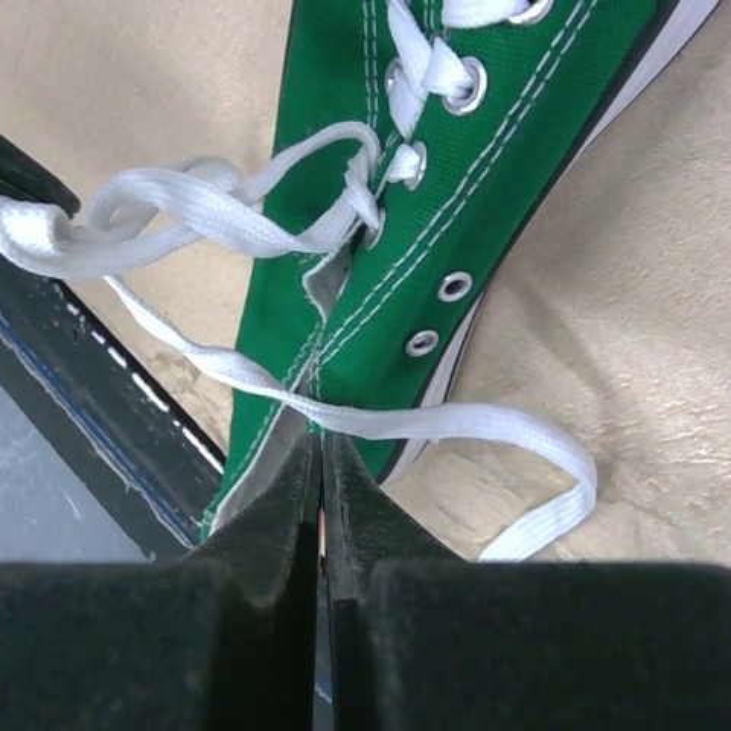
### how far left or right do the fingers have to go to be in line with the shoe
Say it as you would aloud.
Right by one inch.

